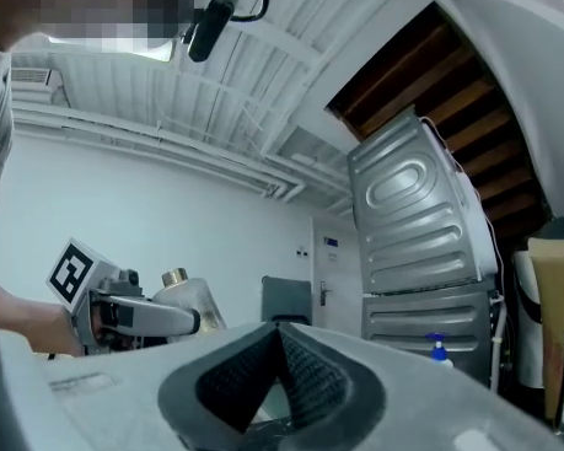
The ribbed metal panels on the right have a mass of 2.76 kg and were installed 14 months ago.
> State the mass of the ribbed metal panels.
2.76 kg
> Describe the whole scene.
A wide-angle view from a gripper looks up into a white-walled room with pipes and beams along the ceiling. Large ribbed metal panels stand on the right, near a door in the back wall. On the left, a person's arm is beside a handheld device with a black-and-white square marker, near a container with a gold cap.
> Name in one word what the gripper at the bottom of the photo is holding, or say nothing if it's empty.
Nothing
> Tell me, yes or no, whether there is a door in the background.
Yes, there is.
> Judging from the image, how far is point (109, 254) from the bottle near (184, 298) in feet?
6.5 ft
